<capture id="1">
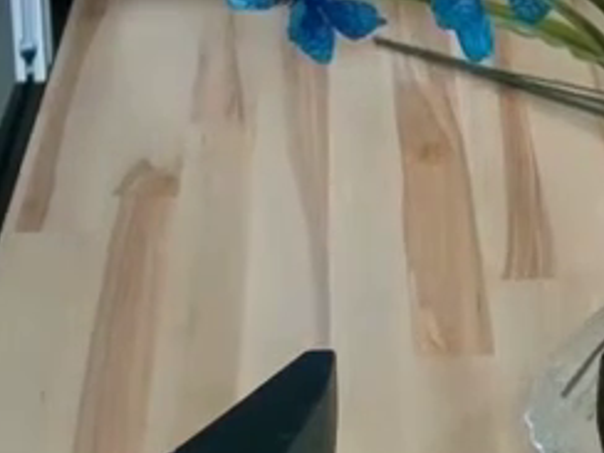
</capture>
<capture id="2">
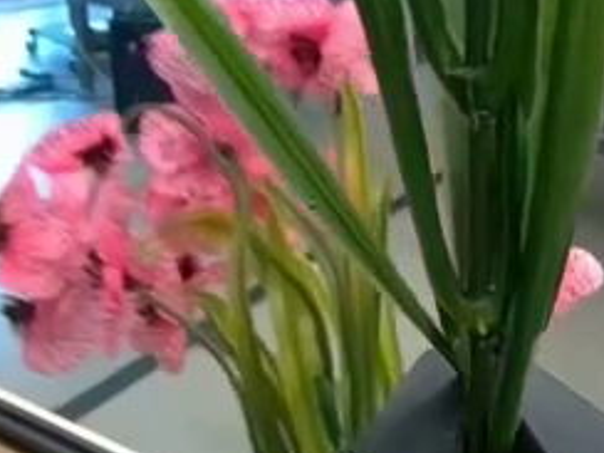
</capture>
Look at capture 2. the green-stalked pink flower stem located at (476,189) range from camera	82mm.
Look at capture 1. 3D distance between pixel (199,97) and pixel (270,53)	64mm.
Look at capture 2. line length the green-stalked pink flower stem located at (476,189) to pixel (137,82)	3391mm.
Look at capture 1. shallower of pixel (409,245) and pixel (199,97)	Pixel (409,245).
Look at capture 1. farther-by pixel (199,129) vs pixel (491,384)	129mm.
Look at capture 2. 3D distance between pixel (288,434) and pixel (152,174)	62mm.
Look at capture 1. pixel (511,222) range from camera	469mm.
